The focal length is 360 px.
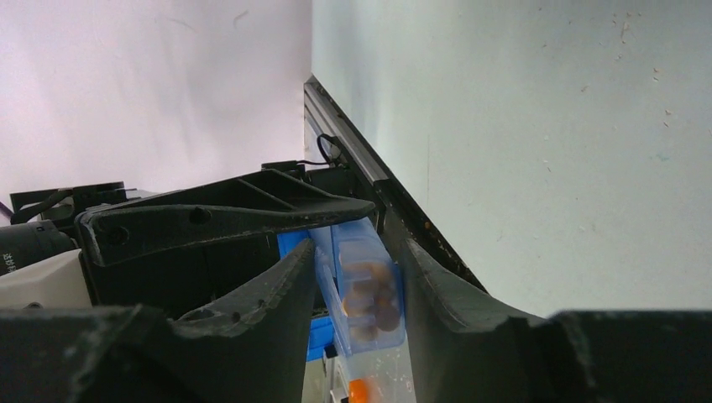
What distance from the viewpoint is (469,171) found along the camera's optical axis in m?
0.274

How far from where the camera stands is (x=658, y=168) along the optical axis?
152 millimetres

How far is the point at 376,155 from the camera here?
1.503ft

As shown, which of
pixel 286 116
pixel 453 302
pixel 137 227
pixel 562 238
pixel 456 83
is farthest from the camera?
pixel 286 116

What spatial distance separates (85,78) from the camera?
1.923 feet

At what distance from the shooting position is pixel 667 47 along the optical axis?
0.468 ft

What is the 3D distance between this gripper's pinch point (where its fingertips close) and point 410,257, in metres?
0.036

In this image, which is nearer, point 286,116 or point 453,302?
point 453,302

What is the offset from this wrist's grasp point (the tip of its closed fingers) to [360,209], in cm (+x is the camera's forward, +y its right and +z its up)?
(2.6, 0.1, 1.4)

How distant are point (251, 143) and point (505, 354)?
763mm

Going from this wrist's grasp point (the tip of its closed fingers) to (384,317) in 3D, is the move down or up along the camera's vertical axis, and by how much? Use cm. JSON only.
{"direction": "down", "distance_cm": 2.4}

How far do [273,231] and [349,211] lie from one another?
37mm

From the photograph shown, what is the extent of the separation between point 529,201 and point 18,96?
2.479 ft

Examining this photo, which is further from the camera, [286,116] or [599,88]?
[286,116]

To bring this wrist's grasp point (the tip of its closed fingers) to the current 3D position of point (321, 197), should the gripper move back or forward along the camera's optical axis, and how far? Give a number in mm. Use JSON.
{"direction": "forward", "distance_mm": 49}

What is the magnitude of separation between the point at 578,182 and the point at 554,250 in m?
0.044

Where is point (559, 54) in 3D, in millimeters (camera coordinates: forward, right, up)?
(187, 105, 78)

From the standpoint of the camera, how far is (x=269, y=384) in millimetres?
72

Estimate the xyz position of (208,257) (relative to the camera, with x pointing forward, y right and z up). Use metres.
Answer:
(0.195, -0.081, -0.029)

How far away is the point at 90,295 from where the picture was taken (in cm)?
16.4

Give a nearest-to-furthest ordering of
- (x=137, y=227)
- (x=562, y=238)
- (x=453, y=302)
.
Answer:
(x=453, y=302)
(x=137, y=227)
(x=562, y=238)

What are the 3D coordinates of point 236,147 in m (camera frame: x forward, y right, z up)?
(0.749, -0.255, 0.116)

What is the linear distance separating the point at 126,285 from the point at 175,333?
0.155m

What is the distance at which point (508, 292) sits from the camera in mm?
252

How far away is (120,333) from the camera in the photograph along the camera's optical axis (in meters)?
0.033

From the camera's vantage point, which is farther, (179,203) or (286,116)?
(286,116)
